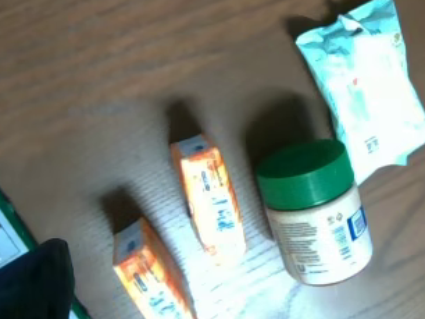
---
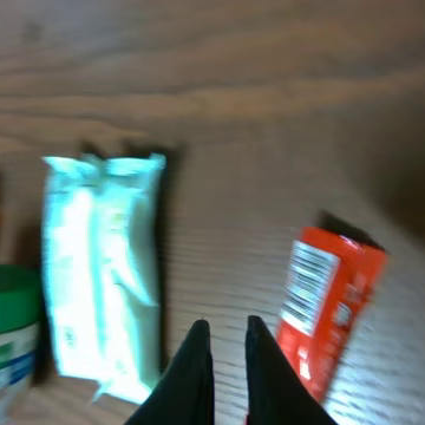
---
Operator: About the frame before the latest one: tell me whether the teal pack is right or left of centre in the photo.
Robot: Right.
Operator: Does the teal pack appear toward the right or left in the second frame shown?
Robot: Left.
